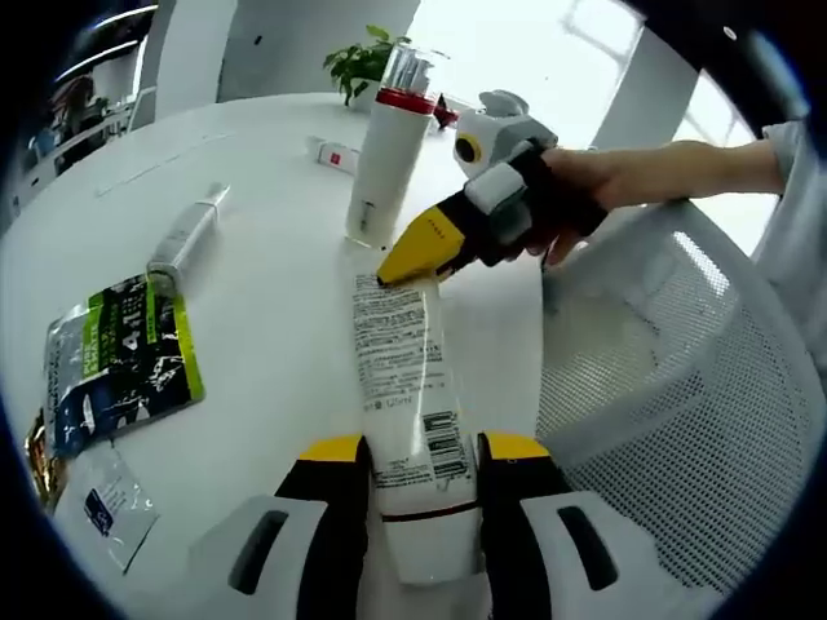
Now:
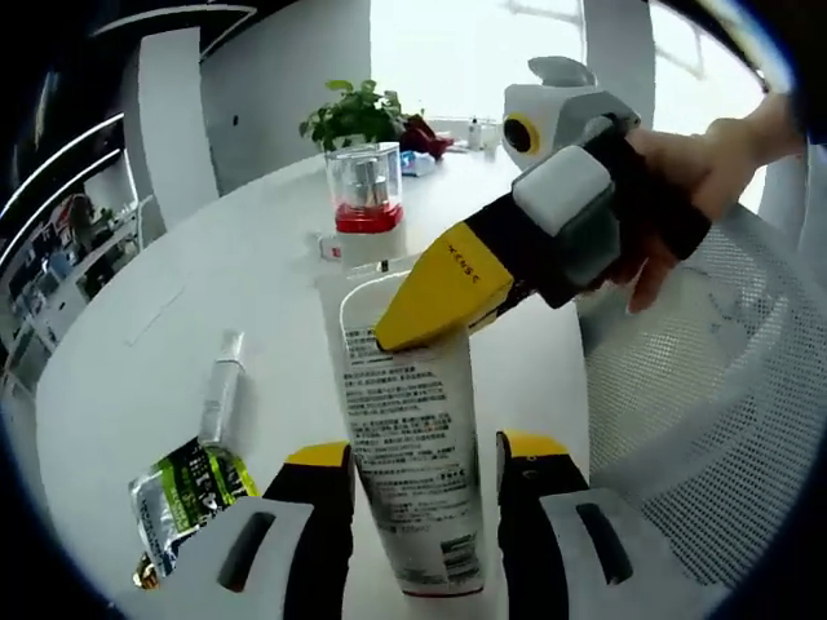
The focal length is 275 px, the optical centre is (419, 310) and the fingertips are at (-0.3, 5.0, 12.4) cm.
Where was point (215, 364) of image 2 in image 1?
[194, 205]
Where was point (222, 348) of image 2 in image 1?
[206, 195]
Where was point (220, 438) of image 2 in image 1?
[176, 264]
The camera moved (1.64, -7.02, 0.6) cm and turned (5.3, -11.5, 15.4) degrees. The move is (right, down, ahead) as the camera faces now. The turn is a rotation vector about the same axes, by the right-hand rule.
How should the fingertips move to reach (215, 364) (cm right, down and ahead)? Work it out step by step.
Same point in image 1: (194, 205)
Lens distortion: too large to triangulate
Depth by eye ≈ 19.2 cm
Right of the camera ≈ -18.3 cm
Down from the camera ≈ 4.9 cm
Offset = (right, down, depth) − fingertips = (-18.3, 4.9, 19.2) − (-0.3, 5.0, 12.4) = (-18.0, -0.1, 6.8) cm
Is that point where the fingertips would close? no
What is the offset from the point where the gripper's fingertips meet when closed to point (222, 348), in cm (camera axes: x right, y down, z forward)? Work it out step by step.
Same point in image 1: (206, 195)
Lens distortion: too large to triangulate
Depth by eye ≈ 20.7 cm
Right of the camera ≈ -18.4 cm
Down from the camera ≈ 3.6 cm
Offset = (right, down, depth) − fingertips = (-18.4, 3.6, 20.7) − (-0.3, 5.0, 12.4) = (-18.1, -1.4, 8.3) cm
Is that point where the fingertips would close? no
